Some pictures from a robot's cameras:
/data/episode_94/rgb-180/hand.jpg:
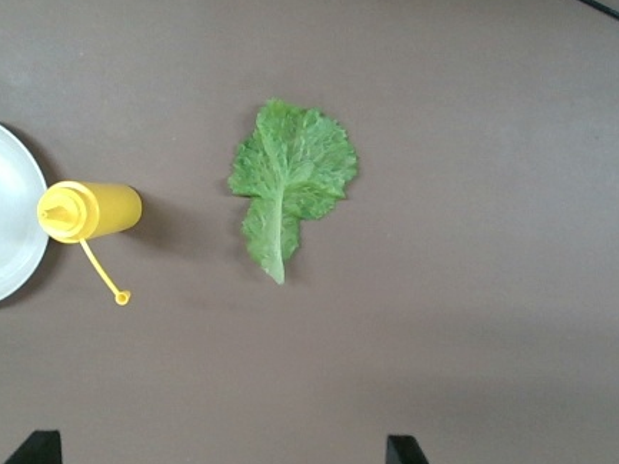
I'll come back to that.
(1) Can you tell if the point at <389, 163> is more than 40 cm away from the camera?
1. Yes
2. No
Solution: 1.
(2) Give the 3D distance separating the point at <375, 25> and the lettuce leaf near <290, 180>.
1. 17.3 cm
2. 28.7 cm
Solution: 1.
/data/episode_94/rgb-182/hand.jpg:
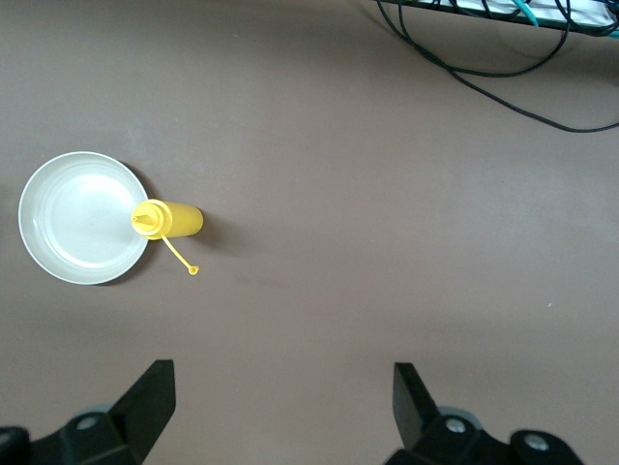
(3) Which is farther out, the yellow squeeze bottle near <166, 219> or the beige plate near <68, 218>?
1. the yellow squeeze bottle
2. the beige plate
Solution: 2.
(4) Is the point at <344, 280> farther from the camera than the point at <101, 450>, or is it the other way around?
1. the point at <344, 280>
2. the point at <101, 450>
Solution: 1.
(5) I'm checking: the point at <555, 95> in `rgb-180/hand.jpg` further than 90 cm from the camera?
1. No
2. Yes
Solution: 1.
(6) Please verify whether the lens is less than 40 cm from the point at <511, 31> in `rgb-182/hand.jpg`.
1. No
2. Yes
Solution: 1.
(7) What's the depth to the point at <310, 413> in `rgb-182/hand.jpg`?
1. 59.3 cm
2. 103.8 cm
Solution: 1.
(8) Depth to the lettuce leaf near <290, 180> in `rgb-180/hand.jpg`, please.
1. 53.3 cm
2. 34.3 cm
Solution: 1.
